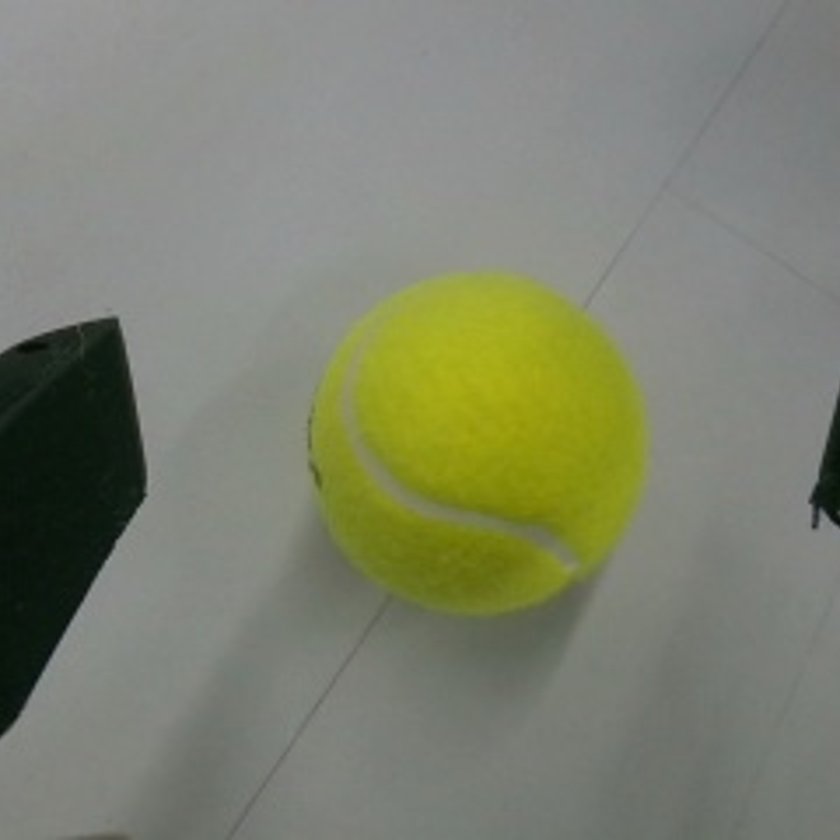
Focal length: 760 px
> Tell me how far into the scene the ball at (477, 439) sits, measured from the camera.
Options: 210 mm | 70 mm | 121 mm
121 mm
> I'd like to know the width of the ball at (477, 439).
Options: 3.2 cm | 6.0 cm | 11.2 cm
6.0 cm
